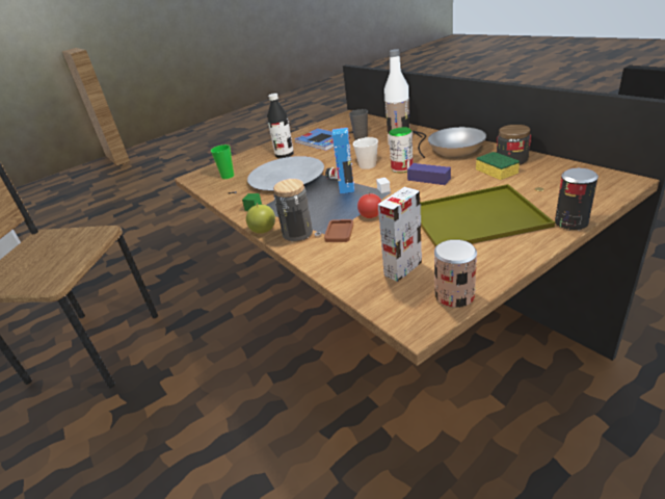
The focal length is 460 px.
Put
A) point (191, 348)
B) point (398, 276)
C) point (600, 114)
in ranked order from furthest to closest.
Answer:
point (191, 348), point (600, 114), point (398, 276)

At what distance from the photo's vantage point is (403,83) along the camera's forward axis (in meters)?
1.49

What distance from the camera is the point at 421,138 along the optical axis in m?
1.61

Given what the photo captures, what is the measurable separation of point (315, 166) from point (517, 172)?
0.60m

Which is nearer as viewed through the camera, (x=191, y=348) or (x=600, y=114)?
(x=600, y=114)

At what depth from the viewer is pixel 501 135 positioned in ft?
4.34

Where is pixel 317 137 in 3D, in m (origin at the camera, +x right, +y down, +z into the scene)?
(-0.059, -0.423, 1.733)

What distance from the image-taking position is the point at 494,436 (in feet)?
4.39

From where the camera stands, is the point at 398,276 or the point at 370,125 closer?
the point at 398,276

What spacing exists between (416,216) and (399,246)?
7.1 centimetres

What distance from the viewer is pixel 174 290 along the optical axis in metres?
2.12

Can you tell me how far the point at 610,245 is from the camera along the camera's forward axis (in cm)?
134.9

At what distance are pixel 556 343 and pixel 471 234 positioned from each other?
75.4 centimetres

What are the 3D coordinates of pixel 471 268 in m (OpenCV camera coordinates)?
(0.246, 0.034, 0.839)

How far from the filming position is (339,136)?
125.2 cm

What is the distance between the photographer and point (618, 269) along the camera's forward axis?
4.466ft

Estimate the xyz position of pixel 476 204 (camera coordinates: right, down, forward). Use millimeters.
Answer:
(361, -114, 1190)

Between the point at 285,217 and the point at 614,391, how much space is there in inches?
43.63

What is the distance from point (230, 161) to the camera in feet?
5.03

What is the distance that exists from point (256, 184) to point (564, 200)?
2.824 ft

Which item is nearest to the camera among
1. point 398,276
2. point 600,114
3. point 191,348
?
point 398,276

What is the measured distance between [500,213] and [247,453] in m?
0.99
